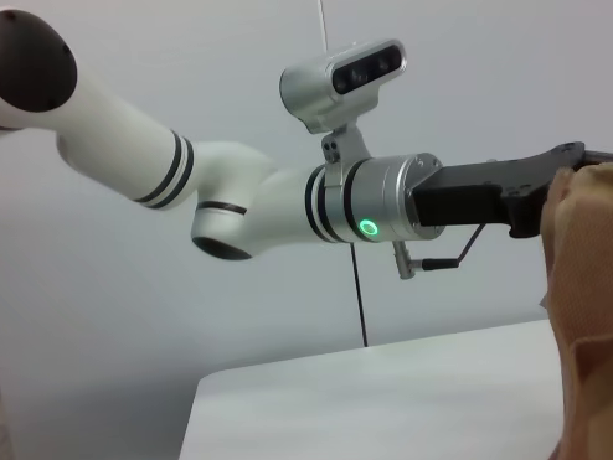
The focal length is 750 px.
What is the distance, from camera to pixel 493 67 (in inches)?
32.56

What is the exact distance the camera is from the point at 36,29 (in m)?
0.475

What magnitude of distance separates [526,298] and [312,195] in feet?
1.349

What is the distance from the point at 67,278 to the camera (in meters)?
0.837

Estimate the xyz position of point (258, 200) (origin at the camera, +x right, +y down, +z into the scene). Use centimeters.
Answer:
(-3.8, -2.4, 60.2)

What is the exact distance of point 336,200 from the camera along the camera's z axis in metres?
0.545

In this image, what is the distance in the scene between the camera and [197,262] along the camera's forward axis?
840 mm

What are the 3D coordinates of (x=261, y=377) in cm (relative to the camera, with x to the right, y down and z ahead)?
(-4.8, 15.8, 80.5)

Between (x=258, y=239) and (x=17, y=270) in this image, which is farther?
(x=17, y=270)

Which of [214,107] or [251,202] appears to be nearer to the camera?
[251,202]

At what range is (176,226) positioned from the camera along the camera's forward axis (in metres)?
0.833

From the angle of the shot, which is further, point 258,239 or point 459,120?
point 459,120

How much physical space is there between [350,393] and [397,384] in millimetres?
47

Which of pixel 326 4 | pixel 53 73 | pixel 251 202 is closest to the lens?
pixel 53 73

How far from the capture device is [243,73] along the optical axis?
2.678 feet

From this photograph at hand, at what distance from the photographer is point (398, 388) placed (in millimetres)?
717

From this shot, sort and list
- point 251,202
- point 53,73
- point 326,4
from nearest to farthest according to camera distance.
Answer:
point 53,73
point 251,202
point 326,4

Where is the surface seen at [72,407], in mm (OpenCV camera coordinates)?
(-264, 201, 860)

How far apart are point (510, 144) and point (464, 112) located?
0.209 ft

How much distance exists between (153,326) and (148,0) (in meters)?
0.353

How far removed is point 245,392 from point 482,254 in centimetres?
31.2

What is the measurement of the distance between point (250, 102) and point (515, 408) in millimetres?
420

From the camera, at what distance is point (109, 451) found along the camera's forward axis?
0.870m
